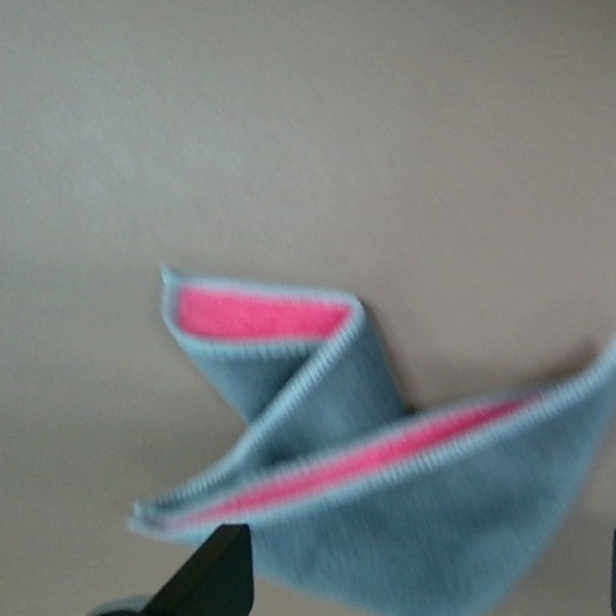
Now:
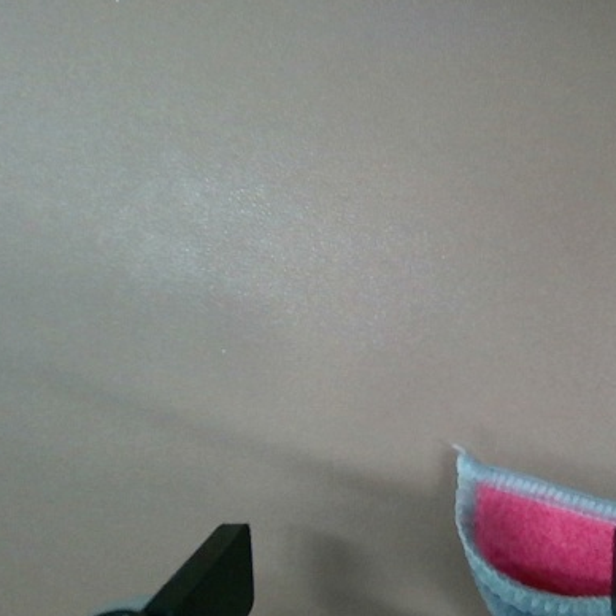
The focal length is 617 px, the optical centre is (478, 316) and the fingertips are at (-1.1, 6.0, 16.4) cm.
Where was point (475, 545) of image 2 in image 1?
[177, 323]
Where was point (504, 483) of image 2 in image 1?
[199, 284]
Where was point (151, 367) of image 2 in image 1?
out of view
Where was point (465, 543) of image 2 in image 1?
[166, 322]
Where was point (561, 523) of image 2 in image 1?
[243, 304]
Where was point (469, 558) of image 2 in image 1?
[172, 331]
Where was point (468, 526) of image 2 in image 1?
[172, 312]
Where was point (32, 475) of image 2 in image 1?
out of view
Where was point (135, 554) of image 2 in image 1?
out of view
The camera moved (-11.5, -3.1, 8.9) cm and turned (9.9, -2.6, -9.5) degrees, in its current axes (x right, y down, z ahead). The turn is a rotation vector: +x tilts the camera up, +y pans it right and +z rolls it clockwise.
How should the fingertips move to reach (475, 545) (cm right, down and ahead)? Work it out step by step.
Same point in image 1: (177, 323)
Lens distortion: small
Without the rotation = (177, 323) rotated by (-9.9, 2.6, 9.5) degrees = (202, 382)
Disparity in x = 202 − 475 = -273 px
Pixels from centre = 202 − 478 = -276 px
Depth = (focal length × move right − pixels from centre × move ahead) ÷ disparity = (617 × (-11.5) − (-276) × 8.9) ÷ (-273) = (-7095.5 − (-2456.4)) ÷ (-273) = -4639.1 ÷ (-273) = 17.0 cm
Right of the camera = (x − centre x) × depth ÷ focal length = (475 − 478) × 17.0 ÷ 617 = -0.1 cm
Down from the camera = (y − centre y) × depth ÷ focal length = (545 − 316) × 17.0 ÷ 617 = 6.3 cm
From the fingertips = (right, down, depth) − fingertips = (-0.1, 6.3, 17.0) − (-1.1, 6.0, 16.4) = (1.0, 0.3, 0.6) cm
Would closing now pinch that exact spot? maybe
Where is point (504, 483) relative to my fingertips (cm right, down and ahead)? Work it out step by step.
Same point in image 1: (199, 284)
Lens distortion: small
Without the rotation = (199, 284) rotated by (-9.9, 2.6, 9.5) degrees = (232, 347)
Disparity in x = 232 − 504 = -272 px
Pixels from centre = 232 − 478 = -246 px
Depth = (focal length × move right − pixels from centre × move ahead) ÷ disparity = (617 × (-11.5) − (-246) × 8.9) ÷ (-272) = (-7095.5 − (-2189.4)) ÷ (-272) = -4906.1 ÷ (-272) = 18.0 cm
Right of the camera = (x − centre x) × depth ÷ focal length = (504 − 478) × 18.0 ÷ 617 = 0.8 cm
Down from the camera = (y − centre y) × depth ÷ focal length = (483 − 316) × 18.0 ÷ 617 = 4.9 cm
From the fingertips = (right, down, depth) − fingertips = (0.8, 4.9, 18.0) − (-1.1, 6.0, 16.4) = (1.9, -1.1, 1.6) cm
Would closing now pinch that exact spot? no
